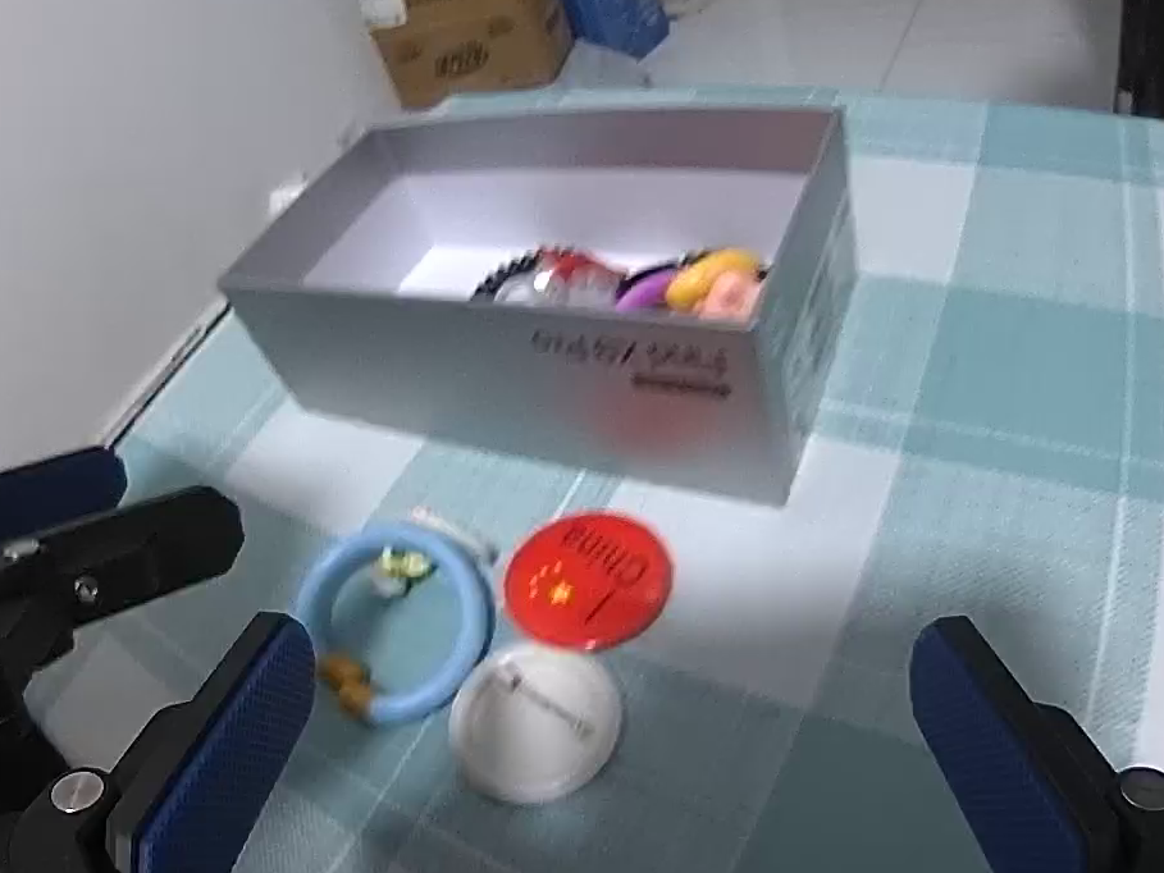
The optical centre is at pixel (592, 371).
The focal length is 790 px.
Compute the position of the red badge relative to the camera in mm. Axis convention: x right, y down, z forward.
(-6, 43, 190)

